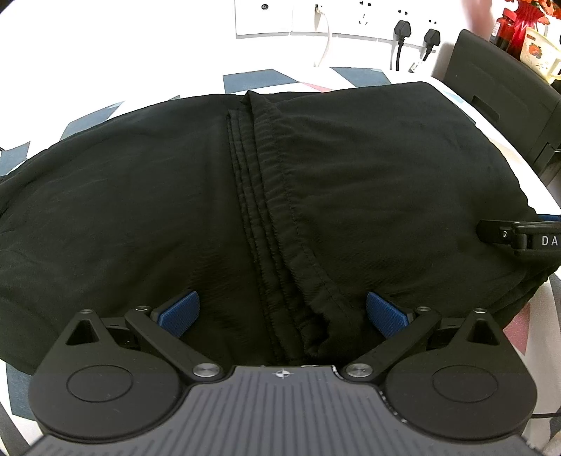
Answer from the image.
The camera sees the black garment at 140,210 at a depth of 18.4 centimeters.
Point 159,101 appears at a camera distance of 29.9 centimeters.
Of point 474,98 and point 416,86, the one farther from the camera is point 474,98.
The distance between the camera and point 144,122 comes out to 24.1 centimeters.
Measured in 3D, the distance from point 416,86 to point 474,98 is 24.1 centimeters.
Of point 108,279 and point 216,107, the camera is farther from point 216,107.
By my estimate, point 285,112 is 24.2 centimeters from the camera.
Point 144,122 lies at a distance from the black garment at 140,210 of about 12.6 centimeters.
